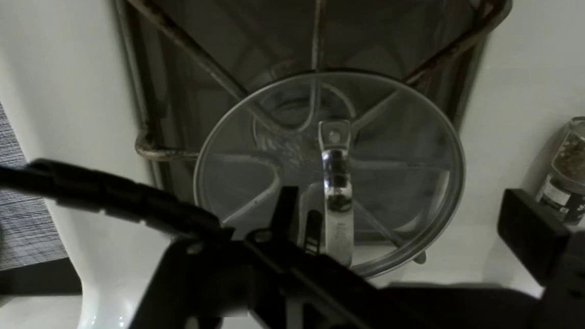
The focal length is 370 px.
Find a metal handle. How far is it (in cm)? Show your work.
Position in the image: (334, 135)
Endpoints: (324, 193), (351, 192)
Size in pixels = √((351 − 324)² + (193 − 192)²) = 27 px
Actual size ≈ 1.4 cm
Distance from the camera = focal length × actual size ÷ size in pixels = 370 × 1.4 ÷ 27 = 19.2 cm
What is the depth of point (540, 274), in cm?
13.0
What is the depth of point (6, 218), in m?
0.47
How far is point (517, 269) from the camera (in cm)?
36.1
